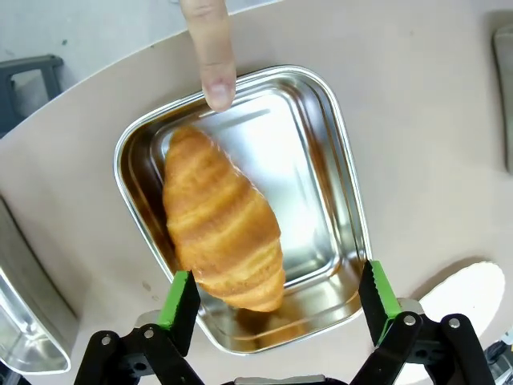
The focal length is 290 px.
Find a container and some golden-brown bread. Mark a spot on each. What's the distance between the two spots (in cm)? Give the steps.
Container: pixel (282, 131), depth ≈ 20.3 cm
Golden-brown bread: pixel (223, 228), depth ≈ 16.5 cm
Gap across the image ≈ 7.5 cm
Depth gap = 20.3 - 16.5 = 3.8 cm
Total distance = sqrt(gap across the image^2 + depth gap^2) = sqrt(7.5^2 + 3.8^2) = 8.4 cm
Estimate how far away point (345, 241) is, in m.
0.223
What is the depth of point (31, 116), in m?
0.177
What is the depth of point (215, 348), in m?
0.272
